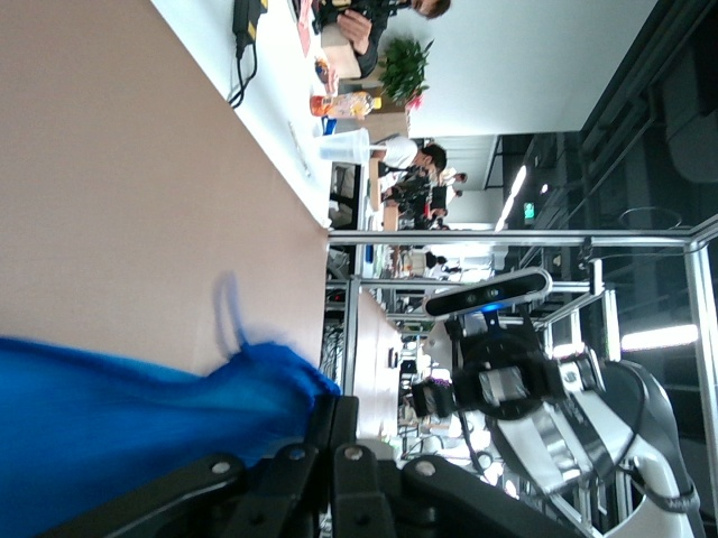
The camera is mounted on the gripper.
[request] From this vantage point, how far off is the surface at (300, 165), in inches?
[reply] 46.4
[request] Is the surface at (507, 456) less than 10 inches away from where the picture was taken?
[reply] no
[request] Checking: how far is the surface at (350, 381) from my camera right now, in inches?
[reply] 79.0
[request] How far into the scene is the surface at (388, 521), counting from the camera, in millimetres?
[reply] 86
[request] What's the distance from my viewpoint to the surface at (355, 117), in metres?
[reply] 1.282
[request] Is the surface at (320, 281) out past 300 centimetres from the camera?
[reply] no
